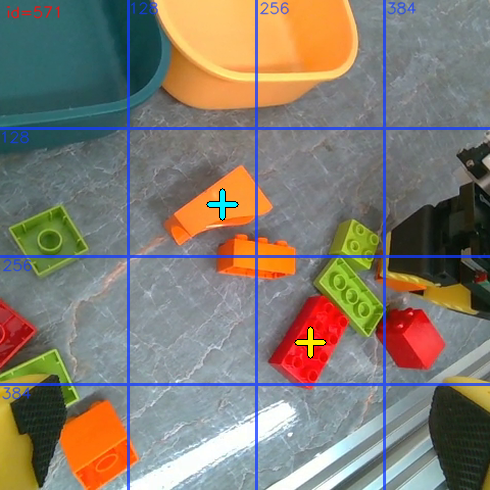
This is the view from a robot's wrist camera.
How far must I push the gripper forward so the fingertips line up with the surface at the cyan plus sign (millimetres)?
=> Approximately 187 mm
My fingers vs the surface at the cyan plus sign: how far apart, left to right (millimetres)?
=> 18 mm left
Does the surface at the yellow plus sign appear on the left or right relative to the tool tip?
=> Right
